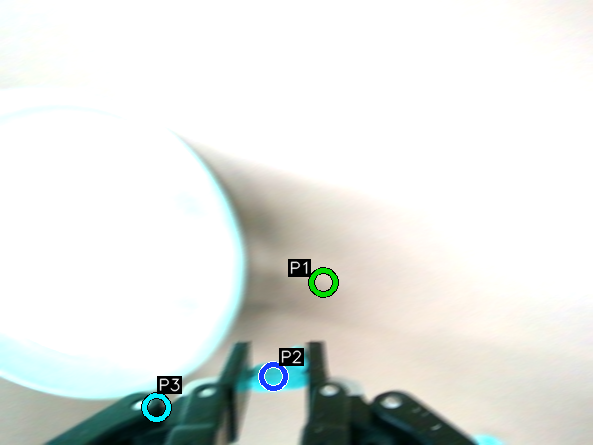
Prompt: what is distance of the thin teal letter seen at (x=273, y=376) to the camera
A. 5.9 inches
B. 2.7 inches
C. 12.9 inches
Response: A.

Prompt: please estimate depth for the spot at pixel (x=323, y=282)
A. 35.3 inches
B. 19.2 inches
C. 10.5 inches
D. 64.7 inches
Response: C.

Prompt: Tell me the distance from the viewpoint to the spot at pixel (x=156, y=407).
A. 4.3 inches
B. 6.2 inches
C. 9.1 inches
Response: A.

